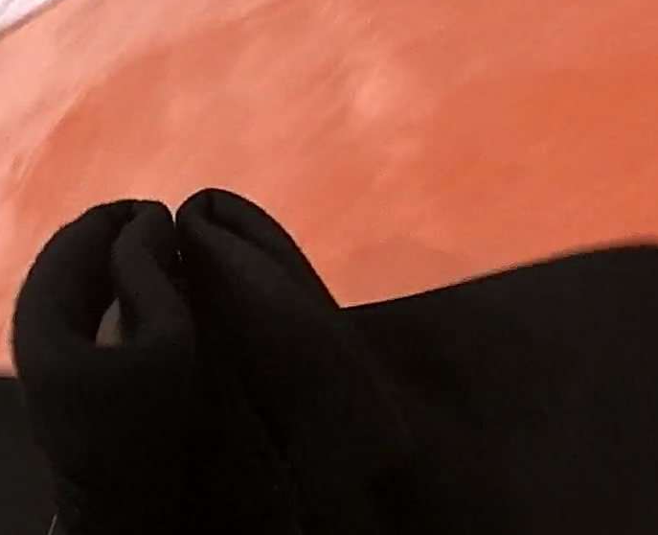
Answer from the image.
Comparing the spot at pixel (378, 16) and the spot at pixel (52, 99), the smaller distance from the camera belongs to the spot at pixel (378, 16).
From the lens, the spot at pixel (182, 12) is about 0.517 metres away.
Seen from the camera, of the spot at pixel (29, 78) and the spot at pixel (379, 115) the further one is the spot at pixel (29, 78).
The nearer to the camera, of the spot at pixel (517, 5) and the spot at pixel (331, 18), is the spot at pixel (517, 5).
